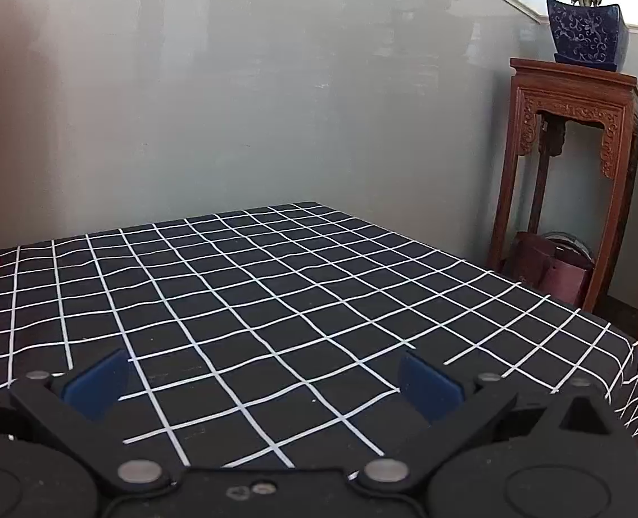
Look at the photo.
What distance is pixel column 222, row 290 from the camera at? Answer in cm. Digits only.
36.9
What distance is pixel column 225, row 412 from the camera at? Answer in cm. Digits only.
22.5
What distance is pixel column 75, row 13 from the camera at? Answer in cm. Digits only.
39.0
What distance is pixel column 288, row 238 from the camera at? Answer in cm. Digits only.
50.9
